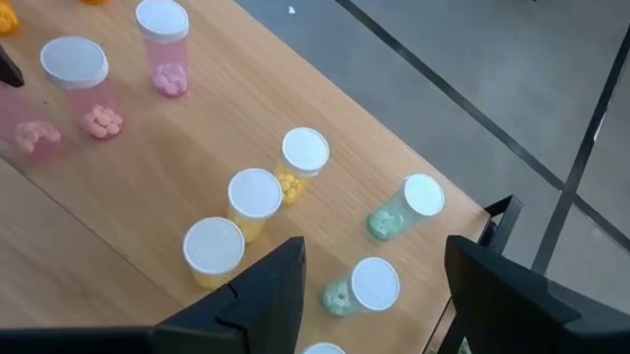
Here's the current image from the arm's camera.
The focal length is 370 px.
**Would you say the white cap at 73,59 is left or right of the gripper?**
left

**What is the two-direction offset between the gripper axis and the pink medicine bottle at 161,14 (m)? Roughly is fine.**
0.11 meters to the left and 0.08 meters up

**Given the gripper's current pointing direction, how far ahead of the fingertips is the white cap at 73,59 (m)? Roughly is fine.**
0.09 meters

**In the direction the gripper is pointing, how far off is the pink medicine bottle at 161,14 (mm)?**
125 millimeters

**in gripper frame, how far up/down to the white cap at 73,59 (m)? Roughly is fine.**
0.05 meters up

